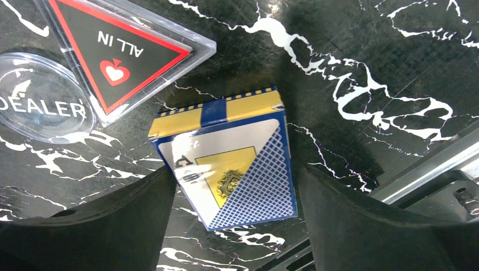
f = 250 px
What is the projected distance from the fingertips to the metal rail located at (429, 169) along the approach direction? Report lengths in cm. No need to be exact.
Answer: 1
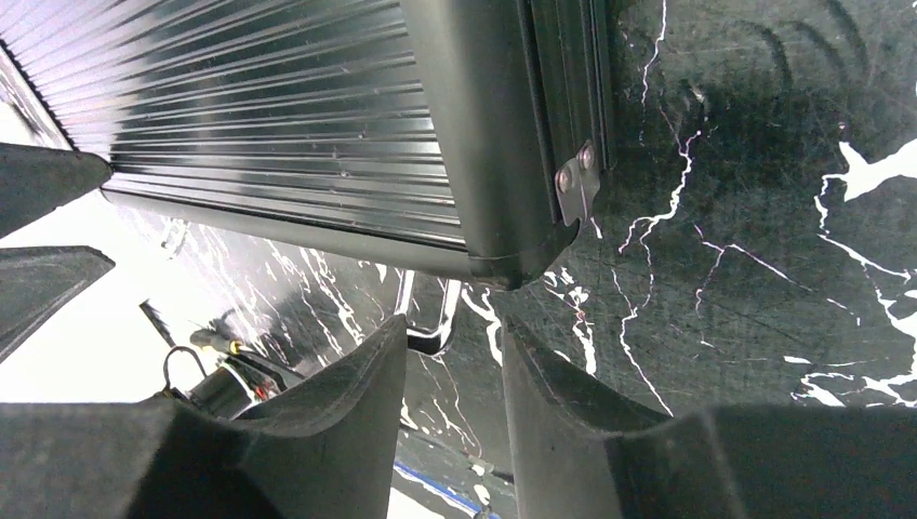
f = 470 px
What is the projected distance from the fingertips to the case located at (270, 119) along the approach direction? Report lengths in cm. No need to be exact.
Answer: 3
